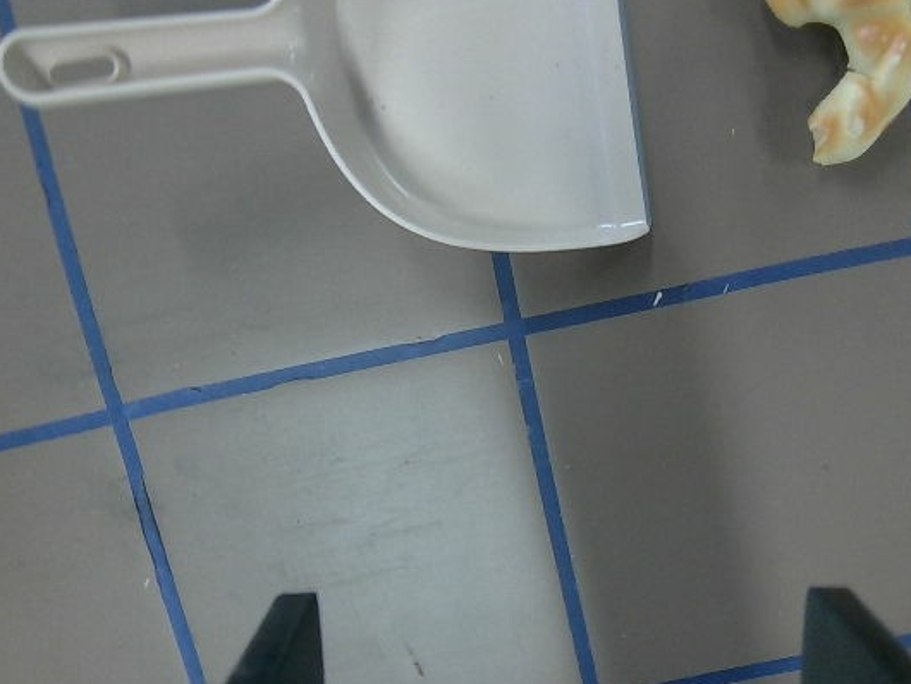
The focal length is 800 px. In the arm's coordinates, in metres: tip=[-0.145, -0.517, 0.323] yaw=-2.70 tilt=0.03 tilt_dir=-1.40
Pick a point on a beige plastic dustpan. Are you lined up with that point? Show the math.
Beige plastic dustpan: at (473, 110)
Spot straight below the gripper: (531, 376)
Gap right in the image ≈ -0.029 m
Gap up in the image ≈ 0.145 m
Image right, in the arm's axes = (cos(yaw), sin(yaw)) = (cos(-2.70), sin(-2.70)) = (-0.904, -0.427)
Image up, in the arm's axes = (-sin(yaw), cos(yaw)) = (0.427, -0.904)
Move = gap right × image right + gap up × image up = -0.029 × (-0.904, -0.427) + 0.145 × (0.427, -0.904) = (0.088, -0.119) m
Target = tip + move = (-0.145, -0.517) + (0.088, -0.119) = (-0.057, -0.636) m
Distance to move = √(0.088² + (-0.119)²) = 0.148 m
Lined up (within 0.02 m)? 0.148 ≥ 0.02, so no
